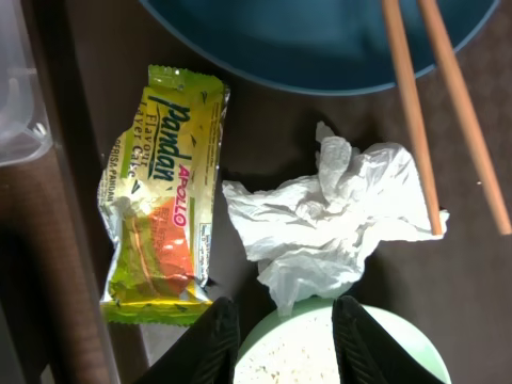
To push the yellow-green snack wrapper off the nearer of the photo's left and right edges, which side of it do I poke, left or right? right
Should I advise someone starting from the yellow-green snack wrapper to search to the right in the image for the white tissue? yes
